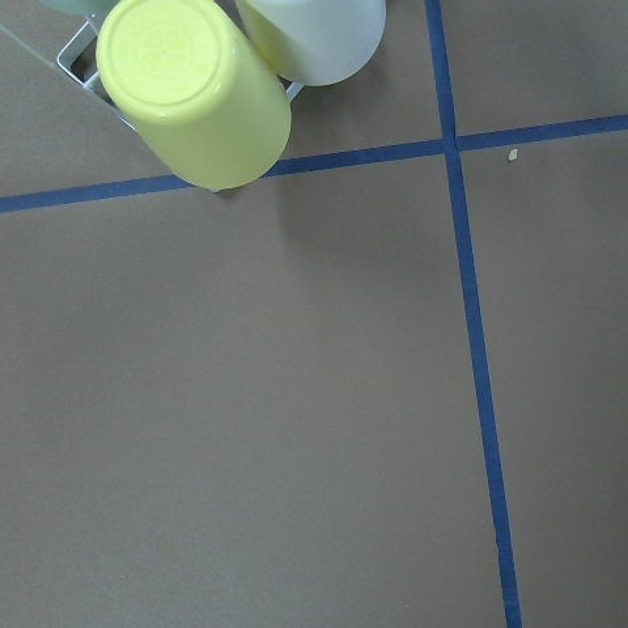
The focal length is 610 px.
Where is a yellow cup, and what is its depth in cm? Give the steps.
Pixel: (196, 90)
Edges: (137, 131), (248, 42)
Size in pixels = √((248 - 137)² + (131 - 42)²) = 142 px
Physical size ≈ 5.9 cm
Distance from the camera = focal length × physical size / size in pixels = 610 × 5.9 / 142 = 25.3 cm
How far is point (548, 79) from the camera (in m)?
0.395
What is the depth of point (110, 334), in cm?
39.4
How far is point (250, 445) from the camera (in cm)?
39.3
